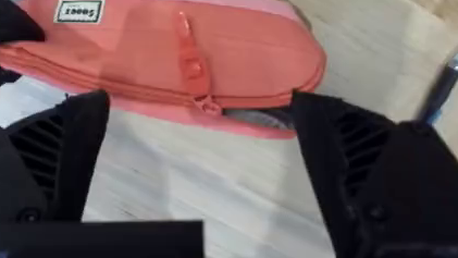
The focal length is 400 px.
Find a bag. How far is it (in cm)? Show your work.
Pixel: (200, 57)
Edge pixels: (41, 27), (321, 77)
Span in pixels = √((321 − 41)² + (77 − 27)²) = 284 px
Actual span ≈ 19.6 cm
Depth = focal length × actual span / span in pixels = 400 × 19.6 / 284 = 27.6 cm
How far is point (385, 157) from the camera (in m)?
0.13
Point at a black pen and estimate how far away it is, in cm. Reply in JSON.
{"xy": [449, 74], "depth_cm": 30.1}
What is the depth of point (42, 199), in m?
0.11
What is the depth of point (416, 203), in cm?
11.0
